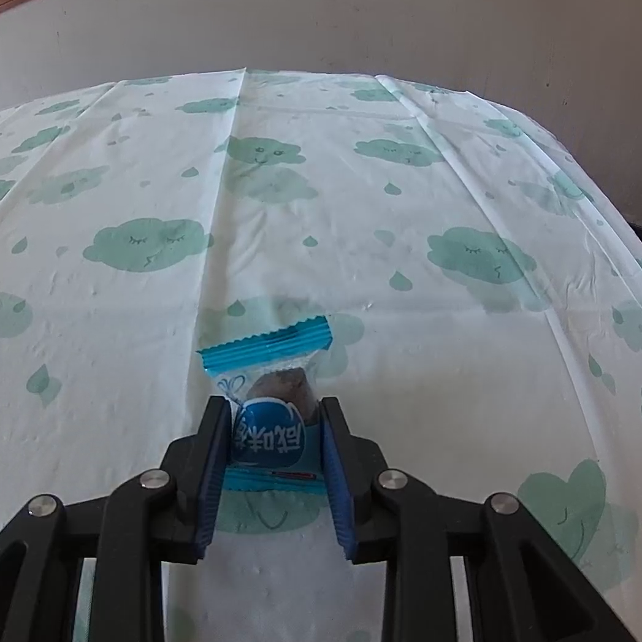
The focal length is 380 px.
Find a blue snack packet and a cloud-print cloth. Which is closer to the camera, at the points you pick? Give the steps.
Blue snack packet: at (261, 372), depth: about 11.8 cm
Cloud-print cloth: at (67, 245), depth: about 19.3 cm
Depths: 11.8 < 19.3
Answer: blue snack packet
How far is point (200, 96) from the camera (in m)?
0.351
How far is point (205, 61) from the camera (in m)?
0.926
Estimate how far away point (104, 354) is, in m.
0.147
